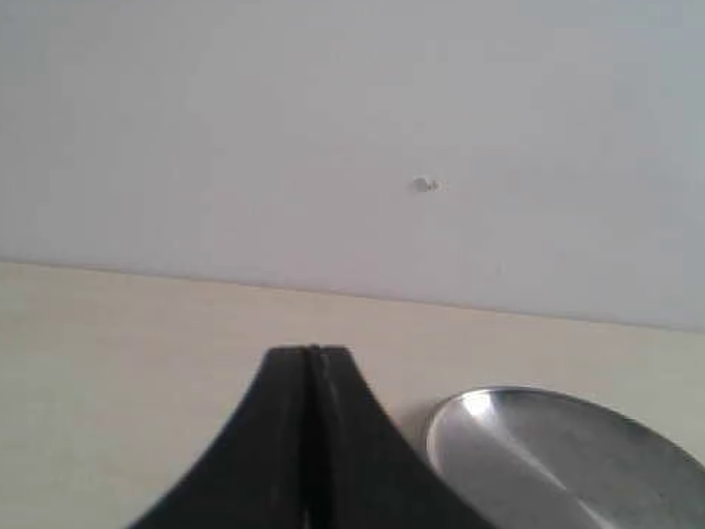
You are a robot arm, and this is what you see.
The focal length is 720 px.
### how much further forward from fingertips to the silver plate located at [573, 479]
0.286 m

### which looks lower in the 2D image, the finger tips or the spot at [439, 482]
The spot at [439, 482]

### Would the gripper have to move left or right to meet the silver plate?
Right

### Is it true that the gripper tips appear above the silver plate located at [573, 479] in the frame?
Yes

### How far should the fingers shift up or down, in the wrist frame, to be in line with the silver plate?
Down: 0.266 m

